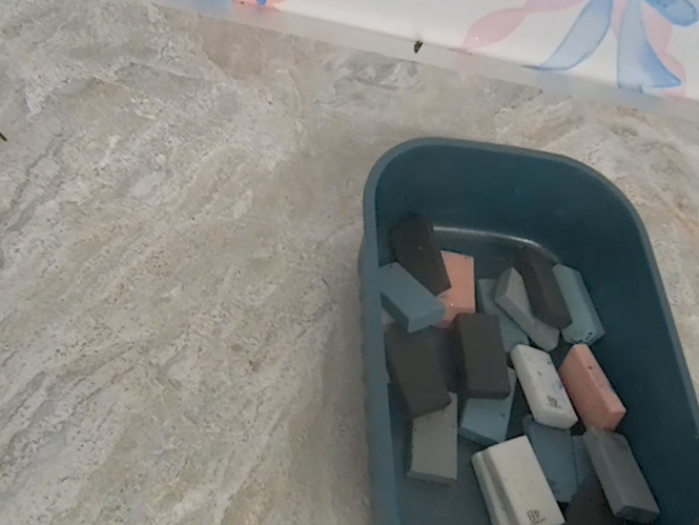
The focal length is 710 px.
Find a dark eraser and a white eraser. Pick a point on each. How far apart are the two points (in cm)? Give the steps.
Dark eraser: pixel (481, 344), depth ≈ 38.5 cm
White eraser: pixel (551, 406), depth ≈ 37.7 cm
Gap in the image plane ≈ 4.7 cm
Depth gap = 38.5 − 37.7 = 0.8 cm
Distance = √(gap in the image plane² + depth gap²) = √(4.7² + 0.8²) = 4.8 cm
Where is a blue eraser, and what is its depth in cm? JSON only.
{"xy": [417, 309], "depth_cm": 37.7}
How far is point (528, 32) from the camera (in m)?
0.553
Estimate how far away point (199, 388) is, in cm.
35.9
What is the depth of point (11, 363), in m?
0.345
